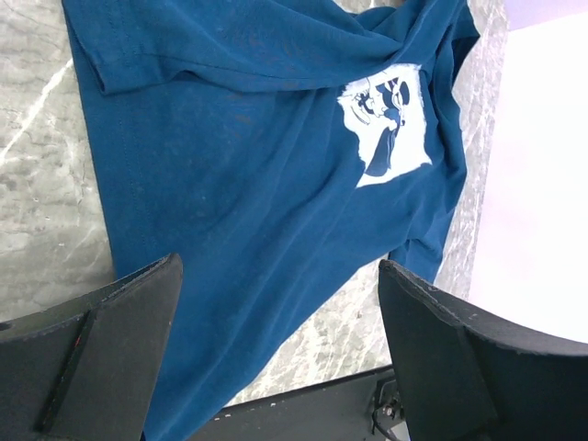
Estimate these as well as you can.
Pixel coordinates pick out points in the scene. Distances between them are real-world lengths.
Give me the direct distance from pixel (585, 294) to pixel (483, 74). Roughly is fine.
44 centimeters.
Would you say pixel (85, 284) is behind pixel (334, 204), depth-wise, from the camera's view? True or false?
False.
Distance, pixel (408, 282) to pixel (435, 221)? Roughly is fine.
43 centimeters.
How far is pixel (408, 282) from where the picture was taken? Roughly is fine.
11 centimeters.
